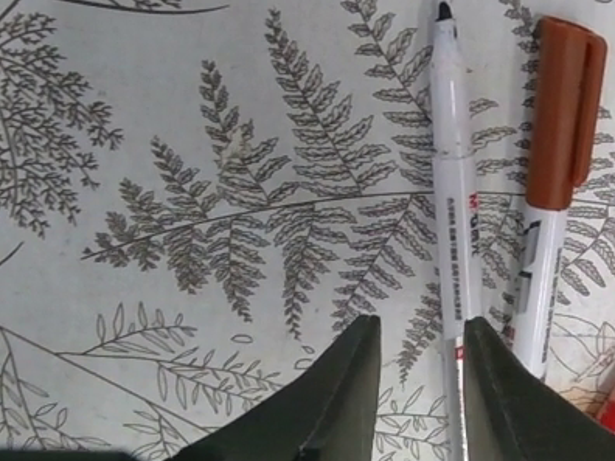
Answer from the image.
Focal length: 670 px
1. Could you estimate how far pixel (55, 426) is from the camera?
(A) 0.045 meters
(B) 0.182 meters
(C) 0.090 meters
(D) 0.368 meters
B
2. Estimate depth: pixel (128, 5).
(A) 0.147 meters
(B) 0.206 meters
A
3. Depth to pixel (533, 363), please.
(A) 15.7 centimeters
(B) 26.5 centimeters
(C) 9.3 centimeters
A
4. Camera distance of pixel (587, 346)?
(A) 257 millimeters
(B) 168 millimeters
B
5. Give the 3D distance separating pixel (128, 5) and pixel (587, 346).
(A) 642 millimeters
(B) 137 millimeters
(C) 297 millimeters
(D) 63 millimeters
B
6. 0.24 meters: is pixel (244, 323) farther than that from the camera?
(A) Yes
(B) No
B
